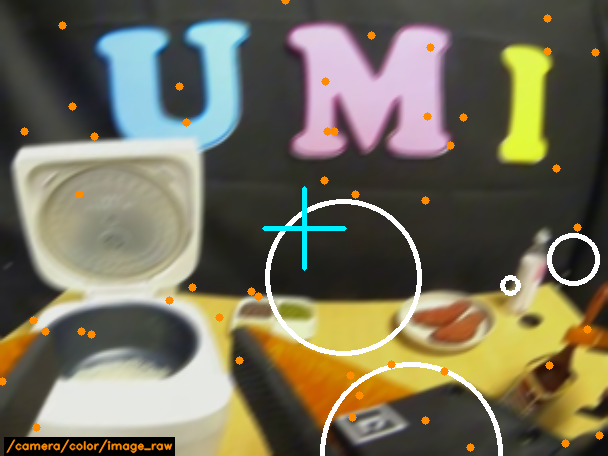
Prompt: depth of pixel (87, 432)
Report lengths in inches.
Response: Estimated at 10.9 inches.

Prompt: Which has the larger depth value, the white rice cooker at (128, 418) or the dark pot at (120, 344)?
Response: The dark pot sits farther back.

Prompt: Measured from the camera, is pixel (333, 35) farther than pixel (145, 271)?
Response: Yes

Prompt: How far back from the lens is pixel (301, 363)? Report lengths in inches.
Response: 5.2 inches or so.

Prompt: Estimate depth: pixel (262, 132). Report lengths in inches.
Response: Estimated at 31.5 inches.

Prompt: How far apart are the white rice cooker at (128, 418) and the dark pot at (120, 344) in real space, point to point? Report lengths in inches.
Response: About 10.7 inches apart.

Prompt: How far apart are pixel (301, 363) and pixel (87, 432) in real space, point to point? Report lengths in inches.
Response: About 11.0 inches, straight-line.

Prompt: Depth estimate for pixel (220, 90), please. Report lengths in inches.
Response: Looks like 30.0 inches.

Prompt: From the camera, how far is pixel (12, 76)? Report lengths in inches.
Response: About 25.9 inches from the camera.

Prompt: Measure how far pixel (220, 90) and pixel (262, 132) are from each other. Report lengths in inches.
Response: approx 5.3 inches

